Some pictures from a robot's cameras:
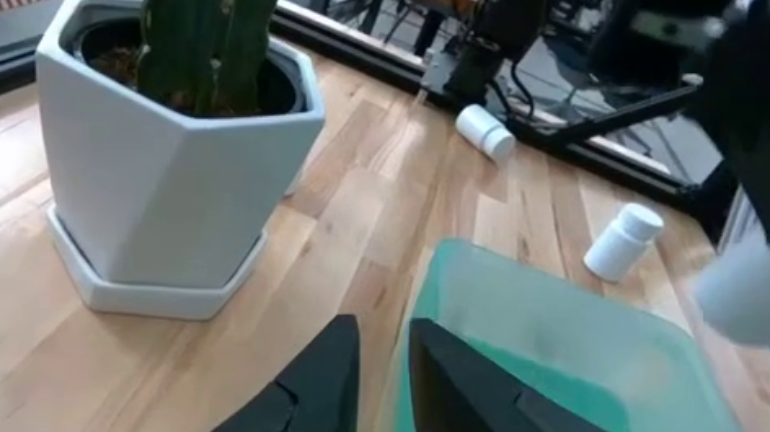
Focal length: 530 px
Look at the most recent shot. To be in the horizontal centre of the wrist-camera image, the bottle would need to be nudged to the left.
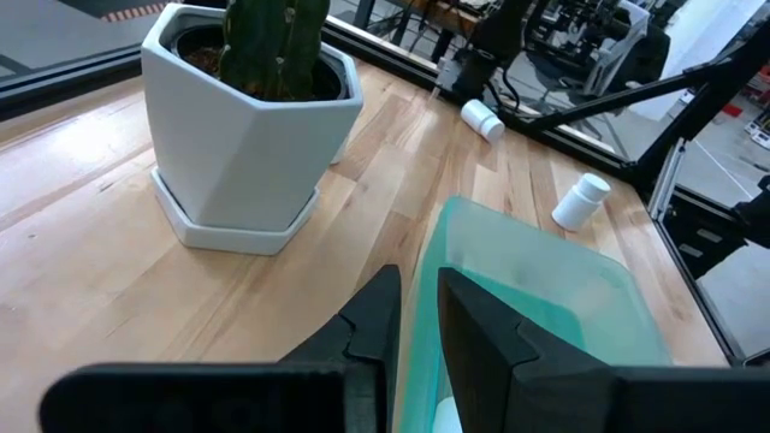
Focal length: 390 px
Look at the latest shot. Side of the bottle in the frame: right.
